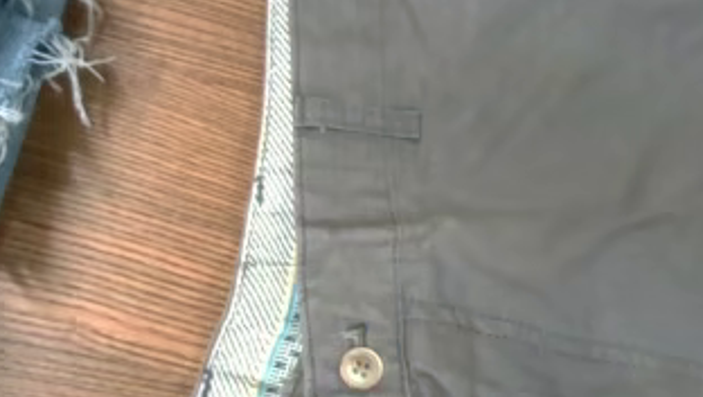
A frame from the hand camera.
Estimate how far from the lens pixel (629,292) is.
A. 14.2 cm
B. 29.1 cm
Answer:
B
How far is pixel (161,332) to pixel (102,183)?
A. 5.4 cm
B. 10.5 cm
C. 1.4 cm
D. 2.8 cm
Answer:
A
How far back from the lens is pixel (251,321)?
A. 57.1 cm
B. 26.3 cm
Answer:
B
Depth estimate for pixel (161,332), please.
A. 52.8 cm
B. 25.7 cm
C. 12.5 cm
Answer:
B
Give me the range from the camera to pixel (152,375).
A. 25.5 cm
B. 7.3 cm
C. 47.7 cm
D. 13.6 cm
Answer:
A
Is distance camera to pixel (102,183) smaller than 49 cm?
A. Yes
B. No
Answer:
A
